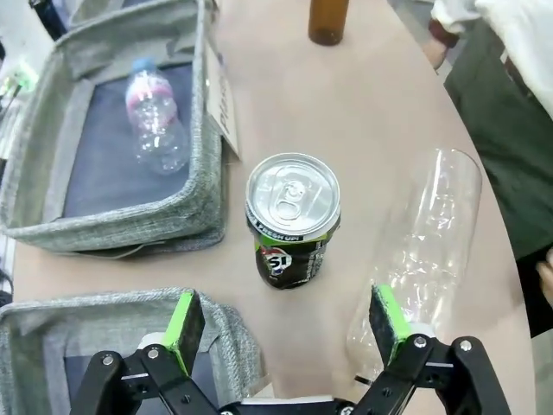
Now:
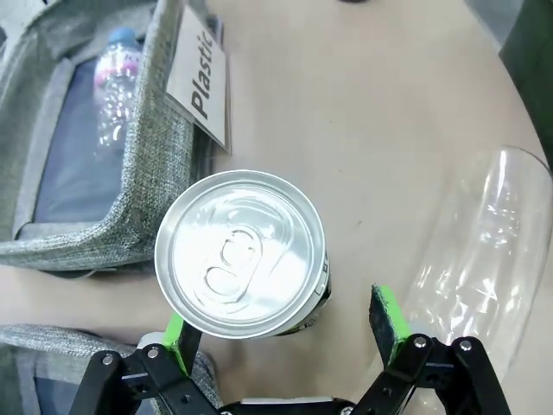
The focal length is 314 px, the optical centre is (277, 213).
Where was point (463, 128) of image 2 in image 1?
[412, 142]
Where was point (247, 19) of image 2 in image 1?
[244, 58]
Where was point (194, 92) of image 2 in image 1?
[221, 113]
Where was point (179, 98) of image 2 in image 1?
[214, 116]
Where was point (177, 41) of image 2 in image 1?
[208, 75]
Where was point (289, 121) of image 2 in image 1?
[284, 139]
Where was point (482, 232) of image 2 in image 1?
[428, 215]
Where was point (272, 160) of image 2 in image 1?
hidden
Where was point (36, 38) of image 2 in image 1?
[62, 58]
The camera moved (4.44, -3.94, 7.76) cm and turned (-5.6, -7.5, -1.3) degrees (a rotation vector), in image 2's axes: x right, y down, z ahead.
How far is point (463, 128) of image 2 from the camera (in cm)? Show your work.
In image 1: (412, 142)
Lens distortion: too large to triangulate
Estimated depth: about 23.6 cm
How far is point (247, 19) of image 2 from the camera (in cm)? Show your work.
In image 1: (244, 58)
Lens distortion: too large to triangulate
Estimated depth: about 30.6 cm
